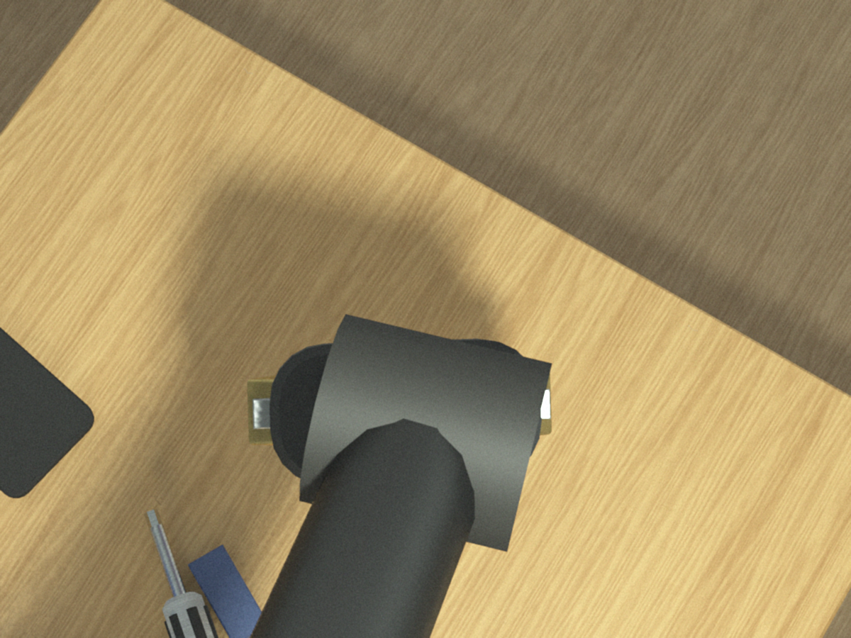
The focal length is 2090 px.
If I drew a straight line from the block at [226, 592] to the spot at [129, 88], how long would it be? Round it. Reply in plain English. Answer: Best guess: 1 ft.
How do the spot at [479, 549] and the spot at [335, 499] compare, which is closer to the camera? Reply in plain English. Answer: Looks like the spot at [335, 499].
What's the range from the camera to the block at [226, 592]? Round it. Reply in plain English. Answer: About 4 ft from the camera.
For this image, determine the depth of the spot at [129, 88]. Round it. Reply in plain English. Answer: Maybe 4 ft.
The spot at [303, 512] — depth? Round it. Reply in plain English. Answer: About 4 ft.
